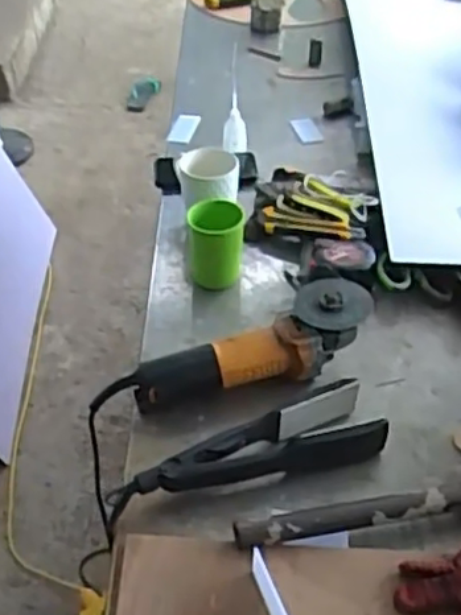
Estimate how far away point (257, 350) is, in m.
0.888
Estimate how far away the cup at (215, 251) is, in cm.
108.4
